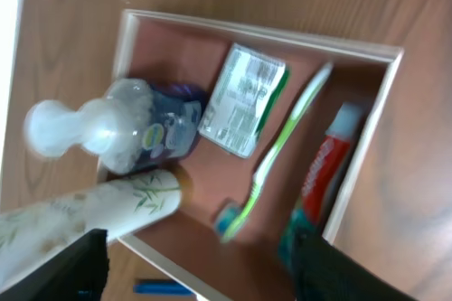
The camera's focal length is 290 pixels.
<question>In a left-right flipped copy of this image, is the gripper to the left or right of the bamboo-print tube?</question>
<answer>left</answer>
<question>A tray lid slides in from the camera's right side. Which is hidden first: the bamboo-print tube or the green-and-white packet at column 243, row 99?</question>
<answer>the green-and-white packet</answer>
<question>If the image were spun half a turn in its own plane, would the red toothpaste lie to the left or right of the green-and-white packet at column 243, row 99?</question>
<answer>left</answer>
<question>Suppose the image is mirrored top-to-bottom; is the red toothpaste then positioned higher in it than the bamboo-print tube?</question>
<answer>no</answer>
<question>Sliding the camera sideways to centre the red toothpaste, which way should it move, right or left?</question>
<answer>right</answer>
